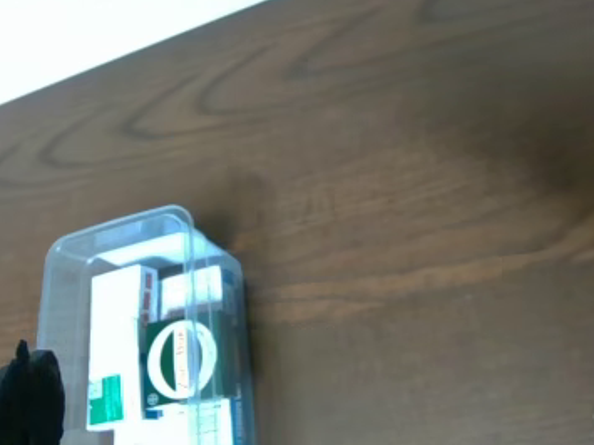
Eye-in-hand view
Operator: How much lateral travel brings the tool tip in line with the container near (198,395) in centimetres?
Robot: 9.5 cm left
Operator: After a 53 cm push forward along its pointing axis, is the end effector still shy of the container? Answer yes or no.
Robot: No
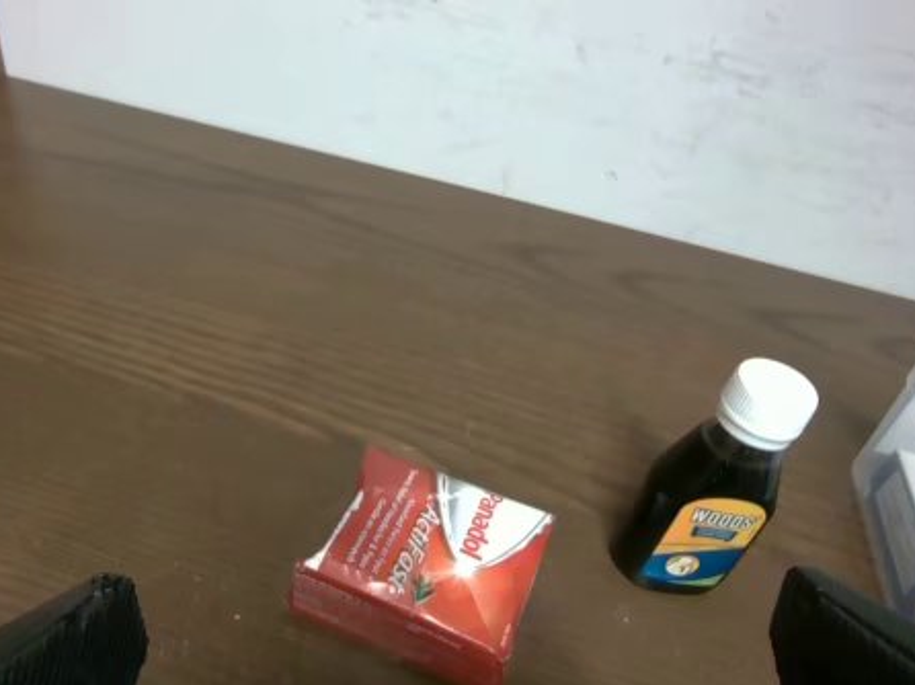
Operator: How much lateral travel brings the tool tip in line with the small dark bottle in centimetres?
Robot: 10.4 cm right
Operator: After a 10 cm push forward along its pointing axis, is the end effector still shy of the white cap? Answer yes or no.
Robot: Yes
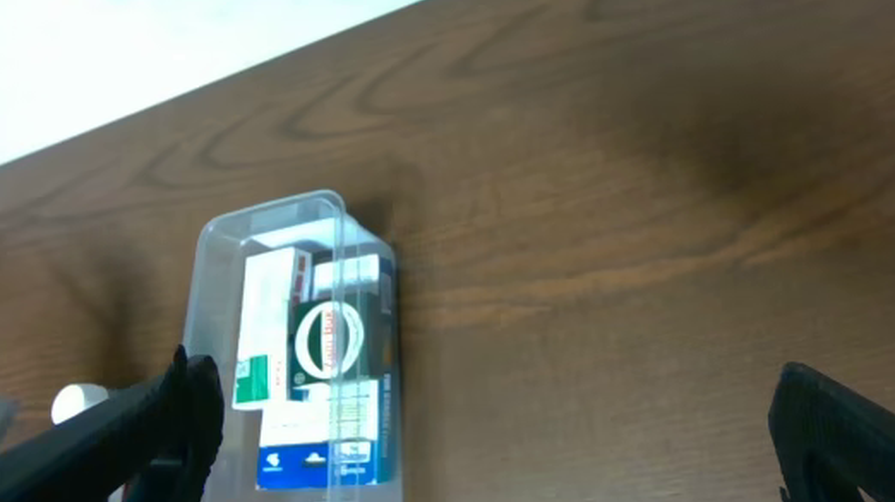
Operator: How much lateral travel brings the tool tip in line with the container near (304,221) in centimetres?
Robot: 15.2 cm left
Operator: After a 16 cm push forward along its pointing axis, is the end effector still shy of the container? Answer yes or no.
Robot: Yes
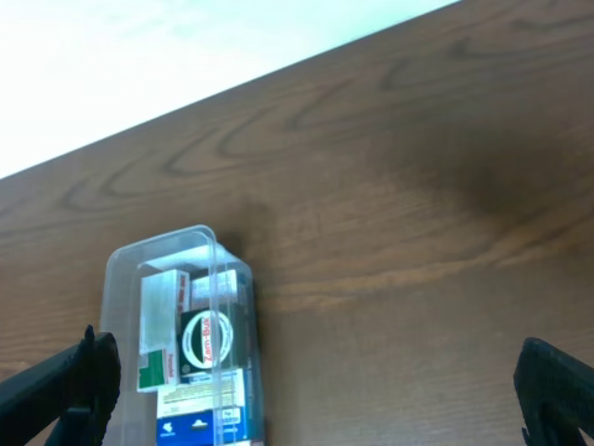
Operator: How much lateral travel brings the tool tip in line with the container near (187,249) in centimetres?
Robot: 14.2 cm left
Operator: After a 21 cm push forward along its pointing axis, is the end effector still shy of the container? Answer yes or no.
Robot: Yes
